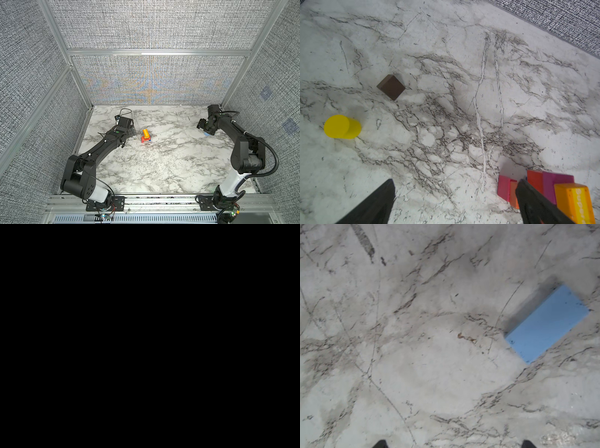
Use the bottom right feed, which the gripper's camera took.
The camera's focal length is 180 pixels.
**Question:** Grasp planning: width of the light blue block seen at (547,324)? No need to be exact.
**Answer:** 30 mm

